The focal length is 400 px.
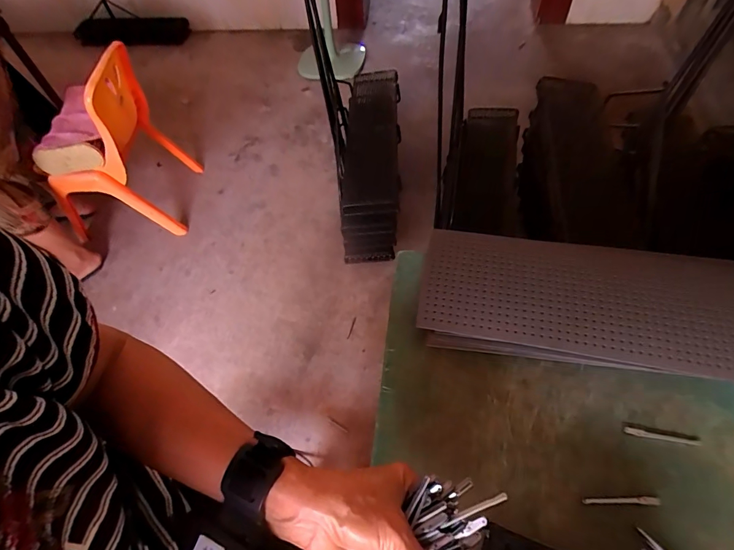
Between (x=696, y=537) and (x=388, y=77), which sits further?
(x=388, y=77)

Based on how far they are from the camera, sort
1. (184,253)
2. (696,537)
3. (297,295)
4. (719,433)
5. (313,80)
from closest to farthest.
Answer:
1. (696,537)
2. (719,433)
3. (297,295)
4. (184,253)
5. (313,80)

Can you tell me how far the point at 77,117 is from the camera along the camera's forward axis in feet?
3.626

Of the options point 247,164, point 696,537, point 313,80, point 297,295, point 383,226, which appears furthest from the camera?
point 313,80

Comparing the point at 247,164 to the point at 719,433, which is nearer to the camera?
the point at 719,433

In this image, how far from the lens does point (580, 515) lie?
363 millimetres

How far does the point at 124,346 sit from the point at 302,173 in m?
1.254

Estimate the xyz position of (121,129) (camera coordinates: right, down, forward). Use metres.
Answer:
(-0.665, -0.395, 1.082)

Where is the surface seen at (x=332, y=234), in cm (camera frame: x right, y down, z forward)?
(-11.3, -13.6, 132.8)

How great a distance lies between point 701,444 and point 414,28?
231.1cm

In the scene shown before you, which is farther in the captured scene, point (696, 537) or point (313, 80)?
point (313, 80)

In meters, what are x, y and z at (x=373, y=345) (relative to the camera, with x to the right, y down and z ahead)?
(0.018, 0.194, 1.104)

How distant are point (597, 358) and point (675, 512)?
0.143m

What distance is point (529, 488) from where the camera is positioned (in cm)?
37.6

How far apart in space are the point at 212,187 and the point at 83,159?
0.445m

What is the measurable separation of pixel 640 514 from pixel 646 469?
41mm

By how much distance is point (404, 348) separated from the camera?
1.494 ft

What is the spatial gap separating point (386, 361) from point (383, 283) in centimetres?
73.2

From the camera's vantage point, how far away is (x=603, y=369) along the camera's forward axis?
0.435m

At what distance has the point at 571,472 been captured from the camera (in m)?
0.381

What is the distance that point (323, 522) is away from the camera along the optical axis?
0.254 metres

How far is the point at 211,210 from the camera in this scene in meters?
1.430

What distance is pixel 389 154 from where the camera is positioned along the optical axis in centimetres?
118.8
